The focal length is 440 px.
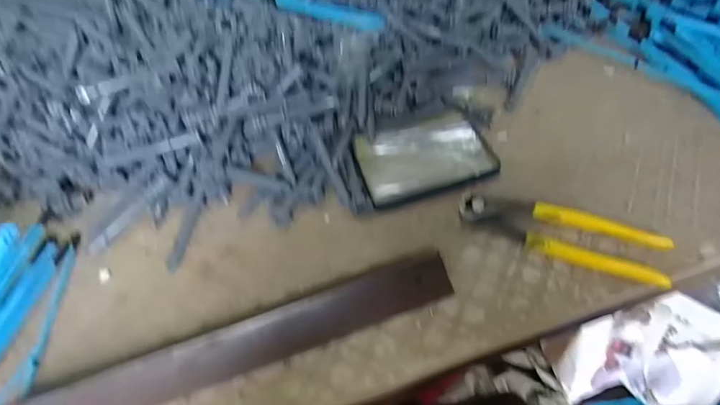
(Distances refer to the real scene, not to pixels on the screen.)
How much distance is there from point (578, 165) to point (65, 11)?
612 millimetres

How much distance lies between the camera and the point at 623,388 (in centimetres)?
78.7

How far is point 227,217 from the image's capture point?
42.1cm

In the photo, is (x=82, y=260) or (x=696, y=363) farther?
(x=696, y=363)

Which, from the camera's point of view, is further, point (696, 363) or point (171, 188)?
point (696, 363)

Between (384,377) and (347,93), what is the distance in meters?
0.294

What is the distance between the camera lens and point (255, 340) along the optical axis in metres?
0.325

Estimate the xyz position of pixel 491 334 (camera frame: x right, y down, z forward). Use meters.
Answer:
(0.097, 0.097, 0.317)

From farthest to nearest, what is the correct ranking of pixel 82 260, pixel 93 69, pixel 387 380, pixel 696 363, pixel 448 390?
pixel 448 390 → pixel 696 363 → pixel 93 69 → pixel 82 260 → pixel 387 380

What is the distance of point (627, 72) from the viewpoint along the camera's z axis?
448 millimetres

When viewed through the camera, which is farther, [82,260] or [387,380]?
[82,260]

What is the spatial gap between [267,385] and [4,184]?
0.350 m

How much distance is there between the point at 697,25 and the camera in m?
0.458

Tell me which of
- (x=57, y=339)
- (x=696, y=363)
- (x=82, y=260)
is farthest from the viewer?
(x=696, y=363)

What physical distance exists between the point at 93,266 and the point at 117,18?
29.2 cm

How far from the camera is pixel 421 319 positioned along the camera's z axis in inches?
13.09

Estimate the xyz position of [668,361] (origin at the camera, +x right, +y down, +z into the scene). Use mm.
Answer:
(499, 257, 675)

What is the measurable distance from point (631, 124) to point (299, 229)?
0.344m

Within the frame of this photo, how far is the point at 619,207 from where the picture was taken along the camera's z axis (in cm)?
37.7

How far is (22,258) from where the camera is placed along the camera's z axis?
1.267ft

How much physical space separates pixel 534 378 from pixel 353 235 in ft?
2.044

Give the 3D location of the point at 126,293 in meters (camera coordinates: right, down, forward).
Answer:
(-0.196, 0.076, 0.386)

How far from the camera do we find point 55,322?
1.225 feet
